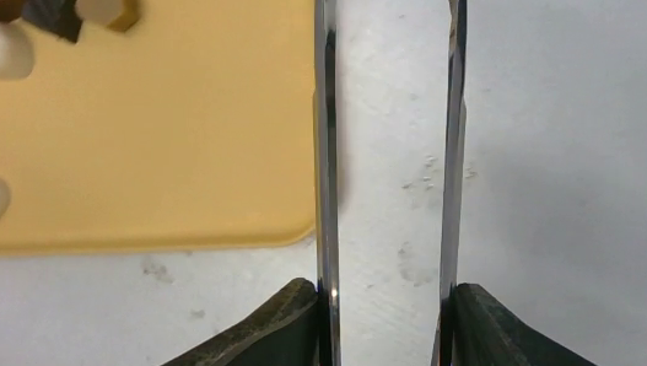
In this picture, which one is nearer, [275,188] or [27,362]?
[275,188]

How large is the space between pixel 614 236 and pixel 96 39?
0.298 m

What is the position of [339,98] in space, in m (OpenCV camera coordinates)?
(0.009, -0.043, 0.283)

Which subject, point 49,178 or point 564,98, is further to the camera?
point 49,178

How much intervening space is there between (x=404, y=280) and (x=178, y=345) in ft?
0.465

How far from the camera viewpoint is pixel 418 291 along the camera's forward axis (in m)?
0.276

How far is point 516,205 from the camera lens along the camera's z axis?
10.20 inches

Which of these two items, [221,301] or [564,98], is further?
[221,301]

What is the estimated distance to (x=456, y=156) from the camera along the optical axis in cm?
26.3

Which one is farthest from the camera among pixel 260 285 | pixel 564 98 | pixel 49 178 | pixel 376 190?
pixel 49 178

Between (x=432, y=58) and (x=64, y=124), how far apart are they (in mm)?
215

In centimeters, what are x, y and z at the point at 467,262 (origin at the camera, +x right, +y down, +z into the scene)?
(7.5, 4.1, 26.8)

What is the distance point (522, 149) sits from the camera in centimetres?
25.7

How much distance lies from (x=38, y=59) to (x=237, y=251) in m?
0.159

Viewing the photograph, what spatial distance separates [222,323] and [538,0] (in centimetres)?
24.1

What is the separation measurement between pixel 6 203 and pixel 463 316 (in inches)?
12.52

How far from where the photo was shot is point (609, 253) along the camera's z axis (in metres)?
0.246

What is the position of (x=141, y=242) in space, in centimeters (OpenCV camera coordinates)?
(-10.3, 3.5, 32.1)

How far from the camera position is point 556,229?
25.4 cm

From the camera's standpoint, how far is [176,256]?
318 millimetres

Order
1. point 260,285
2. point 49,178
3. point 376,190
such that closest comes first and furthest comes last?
point 376,190 → point 260,285 → point 49,178

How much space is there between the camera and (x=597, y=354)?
250mm

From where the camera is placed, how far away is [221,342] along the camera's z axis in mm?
100
